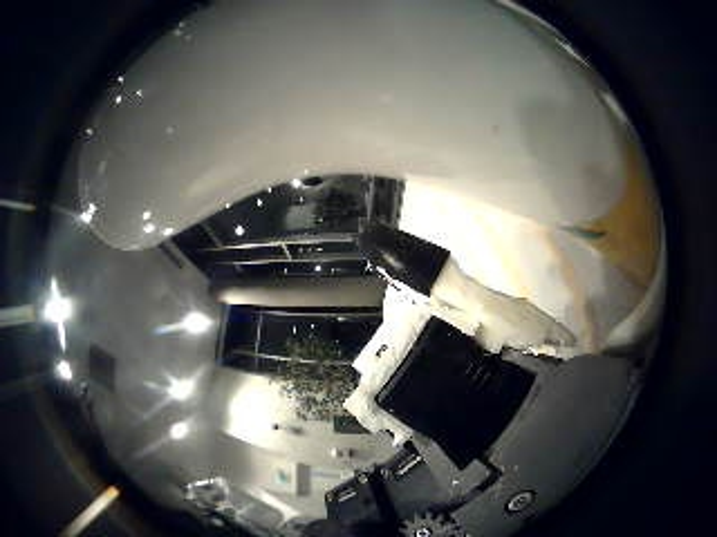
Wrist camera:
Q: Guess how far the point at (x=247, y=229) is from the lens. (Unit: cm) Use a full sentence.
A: The distance between the lens and the point at (x=247, y=229) is 291.5 centimetres.
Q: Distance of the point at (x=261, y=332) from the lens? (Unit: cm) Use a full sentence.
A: Measured from the camera, the point at (x=261, y=332) is 350.1 centimetres away.
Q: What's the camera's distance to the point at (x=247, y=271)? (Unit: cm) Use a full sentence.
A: The point at (x=247, y=271) sits 330.6 centimetres from the camera.
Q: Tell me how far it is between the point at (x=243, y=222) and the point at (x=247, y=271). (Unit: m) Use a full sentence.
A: Measured point to point, the point at (x=243, y=222) and the point at (x=247, y=271) are 1.080 metres apart.
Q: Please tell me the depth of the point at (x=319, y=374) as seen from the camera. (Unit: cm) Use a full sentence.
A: The z-distance from the camera to the point at (x=319, y=374) is 214.8 centimetres.
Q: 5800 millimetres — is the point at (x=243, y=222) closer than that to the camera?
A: yep
